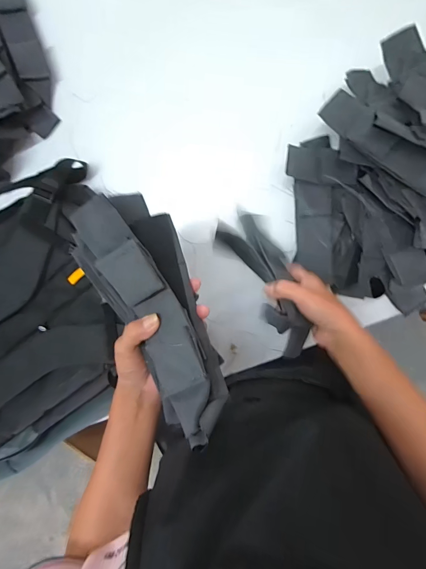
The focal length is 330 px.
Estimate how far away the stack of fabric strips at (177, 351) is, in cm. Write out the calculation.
Edge pixels: (90, 196), (216, 421)
Actual size ~ 24.5 cm
Size in the image = sqrt((216 - 90)**2 + (421 - 196)**2) = 258 px
Depth = focal length * actual size / size in the image = 330 * 24.5 / 258 = 31.3 cm
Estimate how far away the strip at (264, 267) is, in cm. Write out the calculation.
Edge pixels: (219, 221), (299, 355)
Actual size ~ 21.3 cm
Size in the image = sqrt((299 - 219)**2 + (355 - 221)**2) = 156 px
Depth = focal length * actual size / size in the image = 330 * 21.3 / 156 = 45.1 cm
